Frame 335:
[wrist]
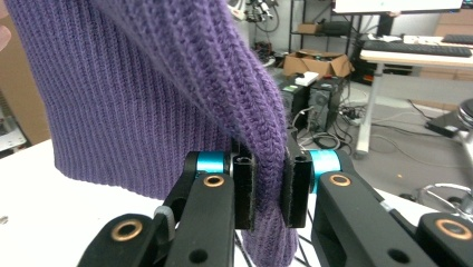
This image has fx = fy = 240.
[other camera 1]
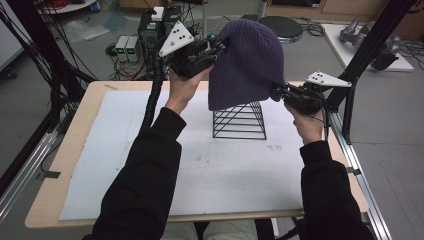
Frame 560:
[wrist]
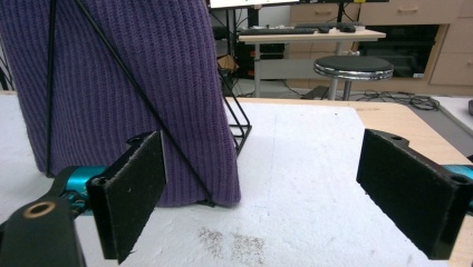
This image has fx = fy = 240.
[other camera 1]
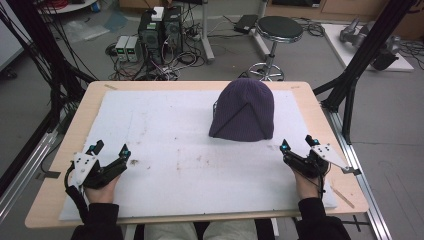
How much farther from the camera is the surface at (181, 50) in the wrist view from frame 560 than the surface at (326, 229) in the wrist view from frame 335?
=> 3.9 in
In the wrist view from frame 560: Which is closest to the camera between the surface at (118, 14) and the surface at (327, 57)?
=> the surface at (118, 14)
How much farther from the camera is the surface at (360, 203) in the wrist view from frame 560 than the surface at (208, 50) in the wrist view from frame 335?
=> 5.3 in
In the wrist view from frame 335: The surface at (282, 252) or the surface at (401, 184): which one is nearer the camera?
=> the surface at (282, 252)
